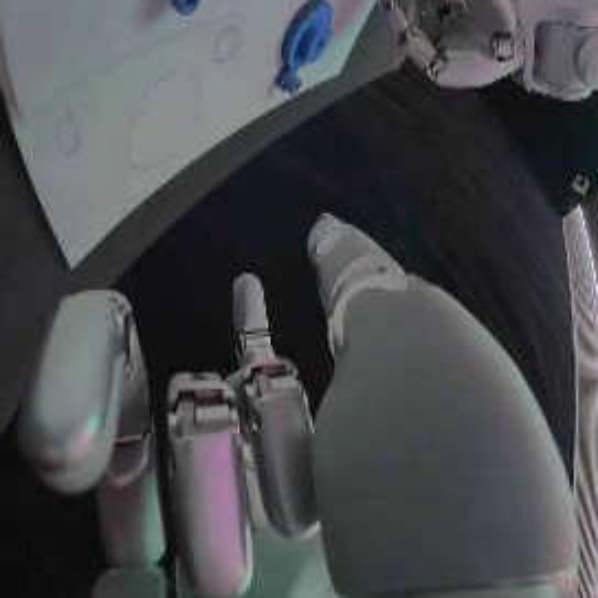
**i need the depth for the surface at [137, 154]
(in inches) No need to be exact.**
7

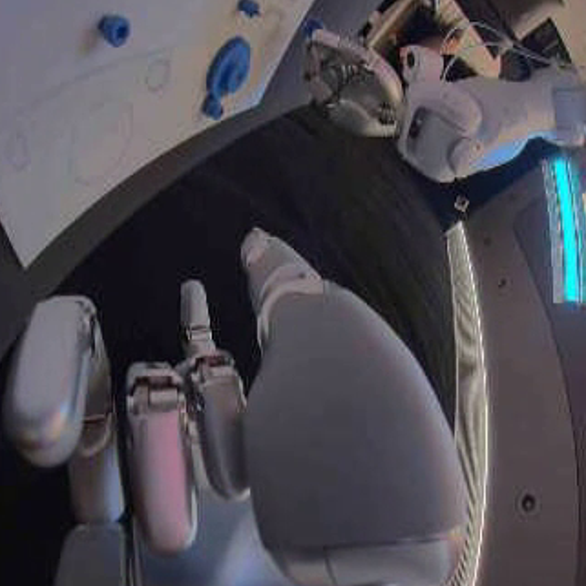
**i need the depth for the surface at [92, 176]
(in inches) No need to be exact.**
6

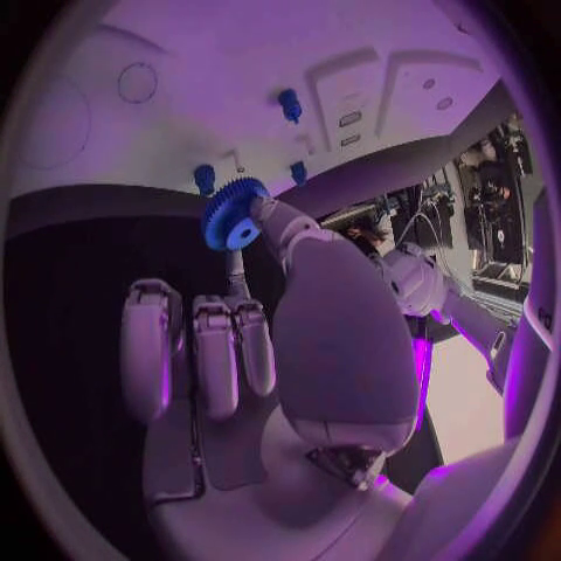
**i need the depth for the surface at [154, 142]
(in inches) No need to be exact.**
3

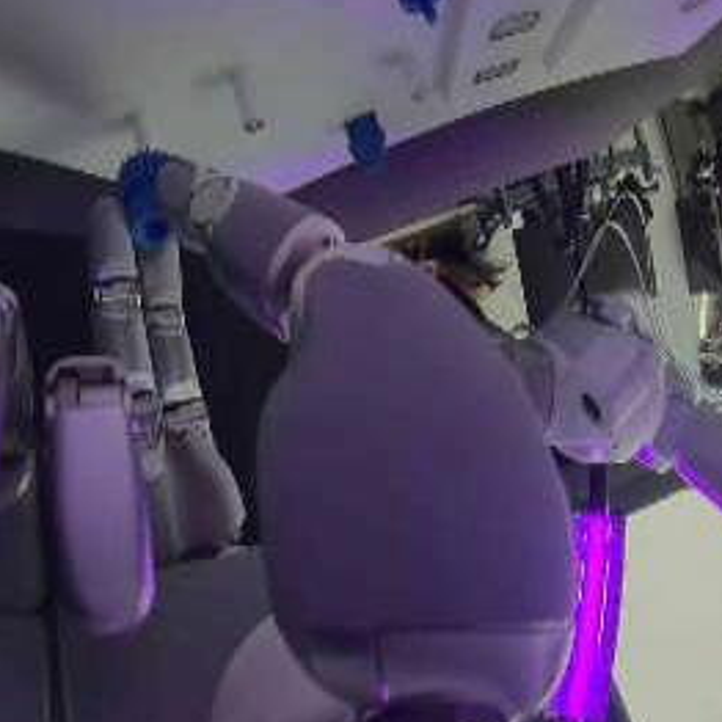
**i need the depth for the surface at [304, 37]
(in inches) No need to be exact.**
4

